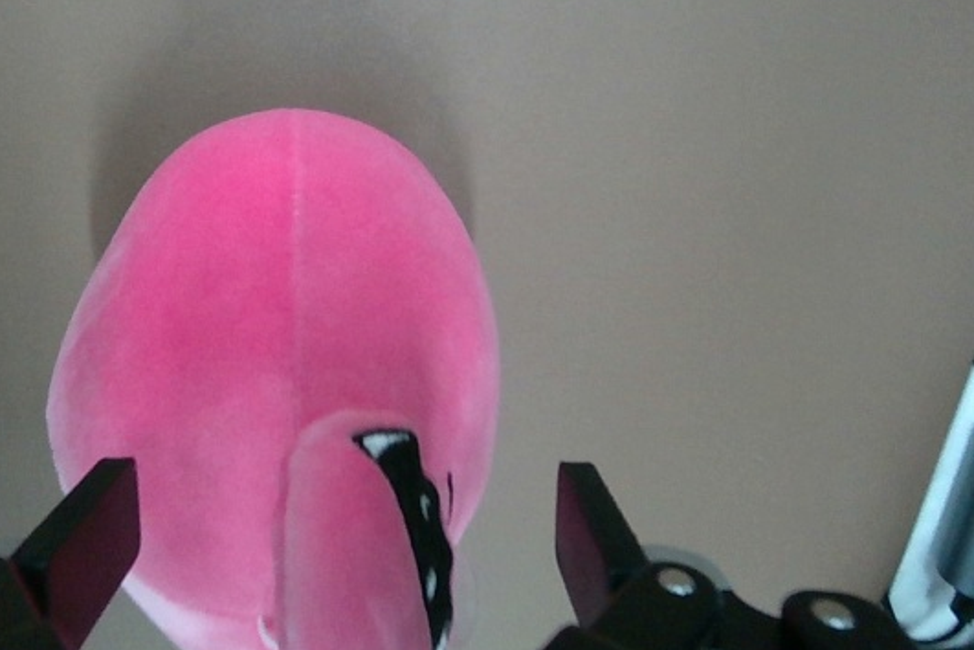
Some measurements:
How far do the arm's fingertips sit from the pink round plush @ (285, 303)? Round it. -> 5 cm.
